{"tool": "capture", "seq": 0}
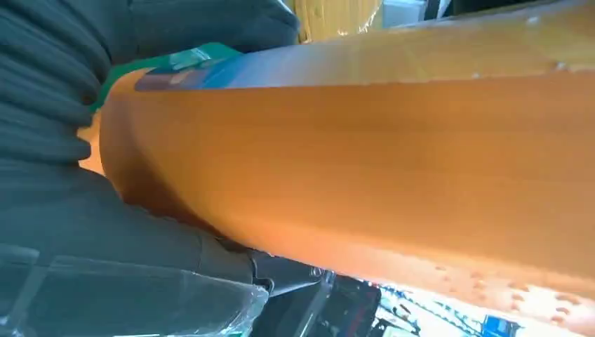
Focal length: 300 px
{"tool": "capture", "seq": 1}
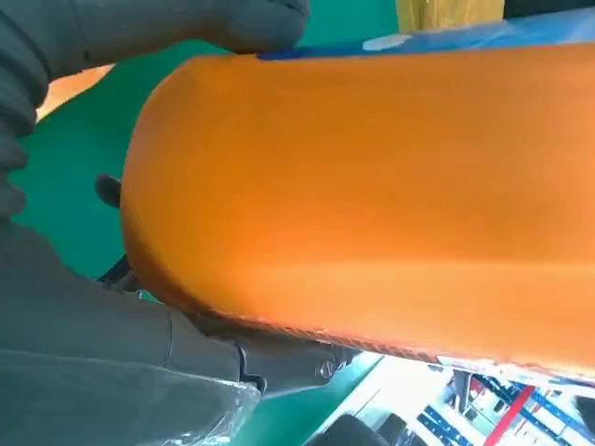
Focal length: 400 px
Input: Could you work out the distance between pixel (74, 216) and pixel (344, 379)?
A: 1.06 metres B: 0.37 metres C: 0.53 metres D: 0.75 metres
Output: C
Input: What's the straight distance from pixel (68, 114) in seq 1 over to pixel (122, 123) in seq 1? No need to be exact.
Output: 0.03 metres
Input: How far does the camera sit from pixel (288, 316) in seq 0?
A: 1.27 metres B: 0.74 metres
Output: B
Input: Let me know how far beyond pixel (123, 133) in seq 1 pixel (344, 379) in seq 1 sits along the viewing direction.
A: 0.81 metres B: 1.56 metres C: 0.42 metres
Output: C
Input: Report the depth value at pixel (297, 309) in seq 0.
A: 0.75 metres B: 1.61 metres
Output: A
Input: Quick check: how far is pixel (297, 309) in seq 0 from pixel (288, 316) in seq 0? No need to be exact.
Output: 0.03 metres
